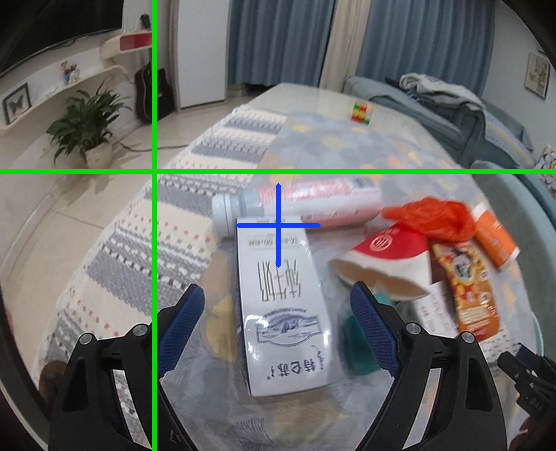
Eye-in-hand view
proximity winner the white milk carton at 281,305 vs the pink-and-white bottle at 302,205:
The white milk carton
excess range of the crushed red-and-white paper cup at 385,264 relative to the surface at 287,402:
41 millimeters
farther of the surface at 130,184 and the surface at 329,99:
The surface at 130,184
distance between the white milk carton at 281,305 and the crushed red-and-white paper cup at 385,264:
90 millimeters
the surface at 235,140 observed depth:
361 millimeters
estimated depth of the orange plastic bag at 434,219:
165 millimeters
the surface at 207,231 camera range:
214 millimeters
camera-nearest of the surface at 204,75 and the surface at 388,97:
The surface at 388,97
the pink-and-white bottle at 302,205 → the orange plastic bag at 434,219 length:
131 millimeters
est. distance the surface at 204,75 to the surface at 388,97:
1483 millimeters
